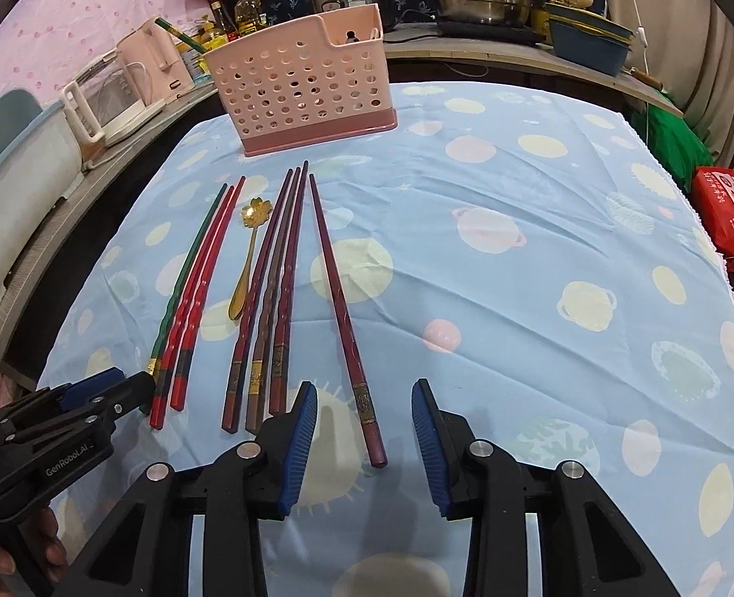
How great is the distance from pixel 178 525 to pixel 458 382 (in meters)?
0.13

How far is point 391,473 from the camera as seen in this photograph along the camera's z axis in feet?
0.40

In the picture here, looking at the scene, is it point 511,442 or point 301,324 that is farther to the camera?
point 301,324

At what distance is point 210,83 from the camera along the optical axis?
1.636 feet

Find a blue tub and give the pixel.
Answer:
(590, 44)

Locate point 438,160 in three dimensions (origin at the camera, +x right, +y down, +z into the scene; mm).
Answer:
(62, -121, 249)

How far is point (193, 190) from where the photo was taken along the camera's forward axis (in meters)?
0.31

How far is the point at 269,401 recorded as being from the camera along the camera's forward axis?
14.8 cm

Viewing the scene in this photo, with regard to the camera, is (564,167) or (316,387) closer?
(316,387)

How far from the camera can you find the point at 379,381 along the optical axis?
0.15 m

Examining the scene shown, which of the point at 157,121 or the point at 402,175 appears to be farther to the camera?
the point at 157,121

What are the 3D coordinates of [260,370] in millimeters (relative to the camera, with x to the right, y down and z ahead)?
(-58, 39, 159)

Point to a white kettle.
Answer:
(110, 100)

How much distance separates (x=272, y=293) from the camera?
0.19m

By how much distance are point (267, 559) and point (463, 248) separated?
0.21 meters

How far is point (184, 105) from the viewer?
1.478 ft

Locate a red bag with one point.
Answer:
(732, 216)

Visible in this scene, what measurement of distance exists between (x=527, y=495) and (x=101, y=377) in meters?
0.24

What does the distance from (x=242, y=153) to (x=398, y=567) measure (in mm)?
420

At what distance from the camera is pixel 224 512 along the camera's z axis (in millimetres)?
51
